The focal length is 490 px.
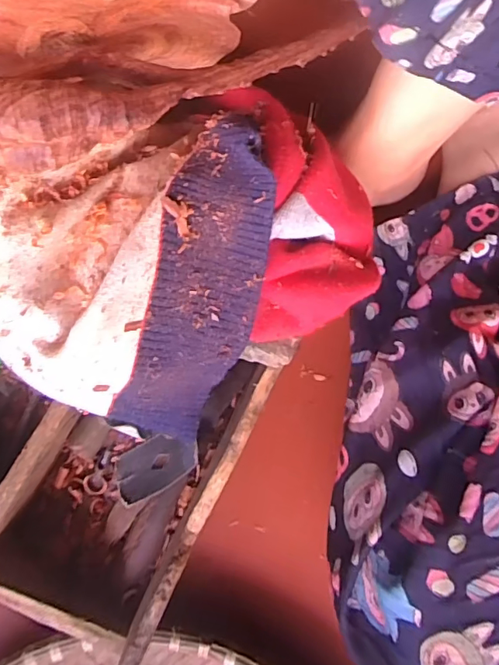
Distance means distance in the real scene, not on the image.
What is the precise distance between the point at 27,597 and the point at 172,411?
12.0 centimetres

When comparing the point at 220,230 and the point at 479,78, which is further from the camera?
the point at 479,78

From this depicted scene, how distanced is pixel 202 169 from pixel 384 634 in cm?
22.7

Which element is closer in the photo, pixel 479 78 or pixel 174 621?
pixel 479 78

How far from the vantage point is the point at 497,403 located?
26.1 centimetres

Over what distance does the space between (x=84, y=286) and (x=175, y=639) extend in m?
0.232

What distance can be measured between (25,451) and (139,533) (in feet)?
0.274

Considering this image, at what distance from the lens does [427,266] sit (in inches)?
13.50

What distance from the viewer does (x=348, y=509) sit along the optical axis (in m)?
0.291

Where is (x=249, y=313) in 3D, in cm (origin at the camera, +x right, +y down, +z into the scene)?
(0.0, -1.1, 22.3)

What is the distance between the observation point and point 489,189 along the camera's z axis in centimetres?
34.6

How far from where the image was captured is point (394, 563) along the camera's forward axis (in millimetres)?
254

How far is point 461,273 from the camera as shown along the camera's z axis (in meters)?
0.311

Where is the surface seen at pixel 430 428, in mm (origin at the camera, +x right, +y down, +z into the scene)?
(92, 45, 274)

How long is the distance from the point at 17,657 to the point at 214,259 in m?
0.272

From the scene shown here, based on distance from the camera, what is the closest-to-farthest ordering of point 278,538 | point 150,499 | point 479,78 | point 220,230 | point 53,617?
1. point 220,230
2. point 479,78
3. point 53,617
4. point 150,499
5. point 278,538

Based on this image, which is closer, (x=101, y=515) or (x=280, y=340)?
(x=280, y=340)

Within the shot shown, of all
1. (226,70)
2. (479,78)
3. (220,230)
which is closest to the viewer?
(226,70)

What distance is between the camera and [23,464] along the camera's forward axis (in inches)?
10.51

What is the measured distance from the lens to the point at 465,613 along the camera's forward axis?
0.795 ft

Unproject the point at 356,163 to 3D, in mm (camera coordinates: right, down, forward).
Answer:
(72, -117, 323)

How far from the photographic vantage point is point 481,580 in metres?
0.243

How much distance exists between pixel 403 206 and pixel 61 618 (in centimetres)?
33.4
